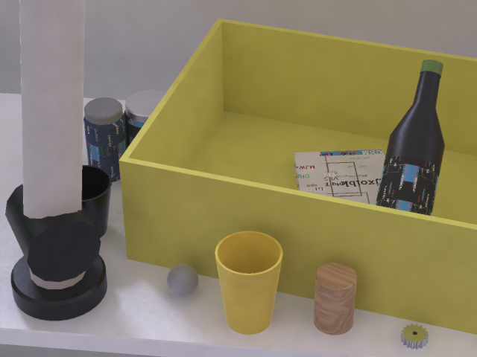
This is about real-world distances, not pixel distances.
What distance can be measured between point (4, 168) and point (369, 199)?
564 mm

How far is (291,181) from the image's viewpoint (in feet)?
5.59

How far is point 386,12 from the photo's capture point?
1.90 metres

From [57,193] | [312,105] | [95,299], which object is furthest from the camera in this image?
[312,105]

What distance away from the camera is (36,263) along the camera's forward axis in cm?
140.7

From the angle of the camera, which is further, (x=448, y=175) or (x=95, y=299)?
(x=448, y=175)

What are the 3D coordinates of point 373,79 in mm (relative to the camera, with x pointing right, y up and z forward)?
(207, 152, 1736)

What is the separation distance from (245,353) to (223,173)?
368 mm

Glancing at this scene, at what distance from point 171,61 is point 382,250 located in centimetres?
72.6

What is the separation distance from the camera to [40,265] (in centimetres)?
141.1

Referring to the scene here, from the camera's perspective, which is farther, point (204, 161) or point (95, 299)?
point (204, 161)

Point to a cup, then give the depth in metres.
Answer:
(248,289), 1.389 metres

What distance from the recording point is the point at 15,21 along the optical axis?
1.99 meters

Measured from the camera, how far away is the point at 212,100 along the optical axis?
5.879ft

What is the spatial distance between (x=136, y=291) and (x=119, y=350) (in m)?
0.09

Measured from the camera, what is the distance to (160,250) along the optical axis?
153.8 centimetres

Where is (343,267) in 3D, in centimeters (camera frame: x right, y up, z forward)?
(13.4, -11.3, 143.1)

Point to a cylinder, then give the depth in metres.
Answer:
(335, 298), 1.408 metres

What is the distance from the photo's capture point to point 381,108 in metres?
1.76
